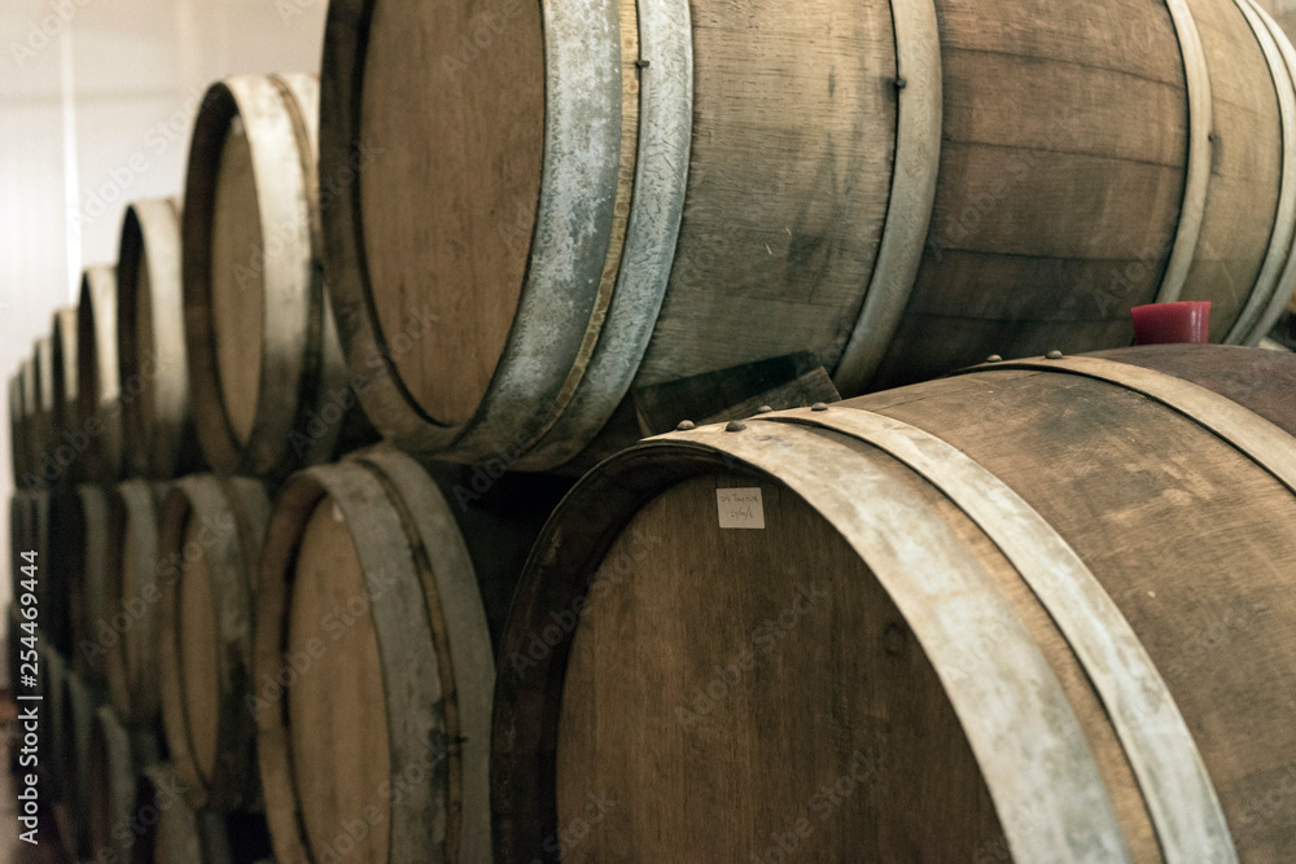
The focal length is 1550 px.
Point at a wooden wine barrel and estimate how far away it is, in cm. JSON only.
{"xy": [261, 284], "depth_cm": 216.9}
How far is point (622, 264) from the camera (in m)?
1.430
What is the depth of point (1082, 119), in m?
1.583
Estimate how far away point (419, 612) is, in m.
1.780
